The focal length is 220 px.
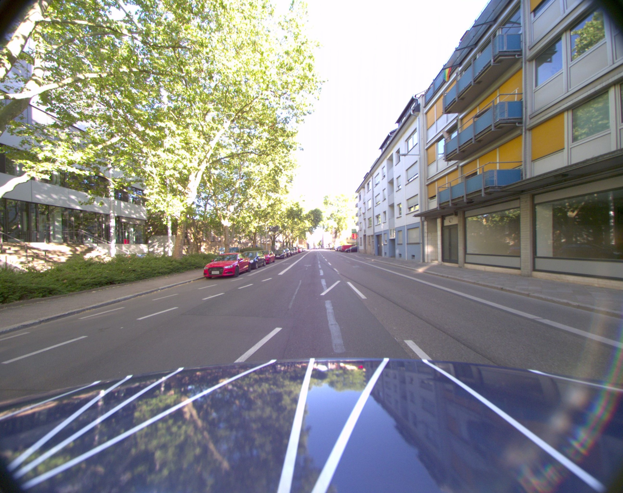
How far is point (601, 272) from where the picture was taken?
6738mm

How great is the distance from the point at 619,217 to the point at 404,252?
13.9 metres

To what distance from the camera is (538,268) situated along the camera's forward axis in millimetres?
8707

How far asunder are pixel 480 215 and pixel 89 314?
16670mm

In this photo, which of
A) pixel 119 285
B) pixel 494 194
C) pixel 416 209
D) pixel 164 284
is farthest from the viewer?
pixel 416 209

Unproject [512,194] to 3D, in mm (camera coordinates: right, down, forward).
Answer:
(8293, -2259, 9068)

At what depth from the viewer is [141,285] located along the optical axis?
420 inches

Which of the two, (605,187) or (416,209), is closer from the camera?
(605,187)

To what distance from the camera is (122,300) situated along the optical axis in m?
7.73

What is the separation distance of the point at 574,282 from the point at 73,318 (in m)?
15.5

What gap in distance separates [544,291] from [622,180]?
3656 millimetres

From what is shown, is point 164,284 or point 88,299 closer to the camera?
point 88,299

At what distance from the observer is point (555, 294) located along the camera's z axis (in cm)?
674

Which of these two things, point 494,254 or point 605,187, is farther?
point 494,254

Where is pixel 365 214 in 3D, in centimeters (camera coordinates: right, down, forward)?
(931, -597, 3845)

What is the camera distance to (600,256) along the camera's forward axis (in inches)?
501

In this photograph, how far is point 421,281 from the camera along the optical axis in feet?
33.8

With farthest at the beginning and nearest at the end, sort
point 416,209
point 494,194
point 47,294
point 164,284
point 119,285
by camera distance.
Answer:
1. point 416,209
2. point 164,284
3. point 119,285
4. point 494,194
5. point 47,294

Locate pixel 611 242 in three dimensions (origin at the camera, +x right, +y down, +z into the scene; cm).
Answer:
(1735, -39, 1272)

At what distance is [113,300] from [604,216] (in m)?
24.7

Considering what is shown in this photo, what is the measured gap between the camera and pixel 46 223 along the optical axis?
18.7 m

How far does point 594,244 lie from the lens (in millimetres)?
12691

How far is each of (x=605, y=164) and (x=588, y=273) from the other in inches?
138
